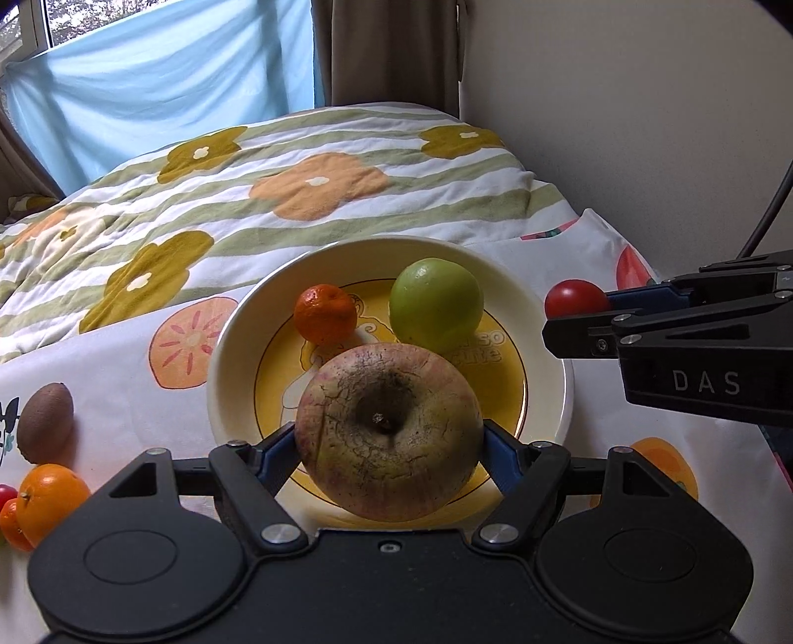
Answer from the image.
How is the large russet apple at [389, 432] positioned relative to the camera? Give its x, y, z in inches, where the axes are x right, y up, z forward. (0.0, -1.2, 4.7)
